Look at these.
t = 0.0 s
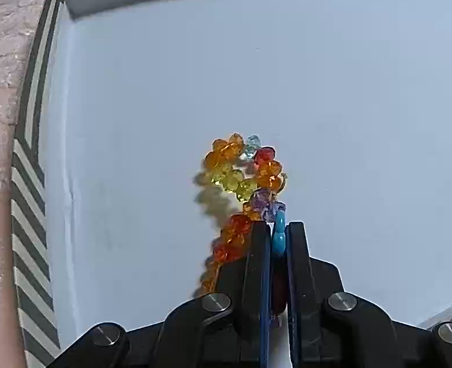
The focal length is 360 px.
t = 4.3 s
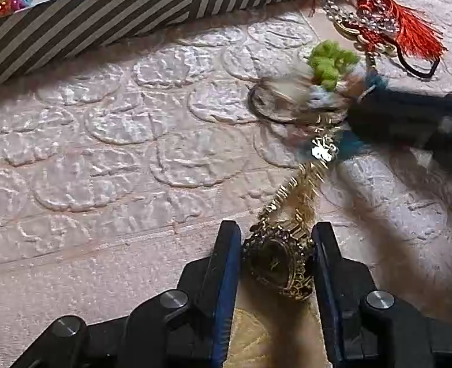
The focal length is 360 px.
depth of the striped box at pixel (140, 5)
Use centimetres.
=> 15.6
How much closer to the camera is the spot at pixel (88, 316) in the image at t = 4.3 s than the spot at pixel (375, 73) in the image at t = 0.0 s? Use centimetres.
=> 6.5
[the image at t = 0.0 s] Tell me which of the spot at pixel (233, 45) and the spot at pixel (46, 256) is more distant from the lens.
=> spot at pixel (233, 45)
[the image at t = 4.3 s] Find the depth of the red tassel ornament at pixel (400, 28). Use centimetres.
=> 24.2
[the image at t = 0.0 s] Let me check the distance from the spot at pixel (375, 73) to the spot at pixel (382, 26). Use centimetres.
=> 4.8
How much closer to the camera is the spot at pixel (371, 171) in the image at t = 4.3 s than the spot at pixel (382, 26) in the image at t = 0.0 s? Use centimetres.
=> 2.8
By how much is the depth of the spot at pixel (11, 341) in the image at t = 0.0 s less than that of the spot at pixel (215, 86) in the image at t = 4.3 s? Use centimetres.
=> 5.6
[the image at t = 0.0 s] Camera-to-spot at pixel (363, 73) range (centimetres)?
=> 17.3
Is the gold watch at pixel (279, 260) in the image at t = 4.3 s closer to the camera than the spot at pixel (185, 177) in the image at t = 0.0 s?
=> yep
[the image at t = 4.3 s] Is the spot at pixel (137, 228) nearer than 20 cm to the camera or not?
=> yep
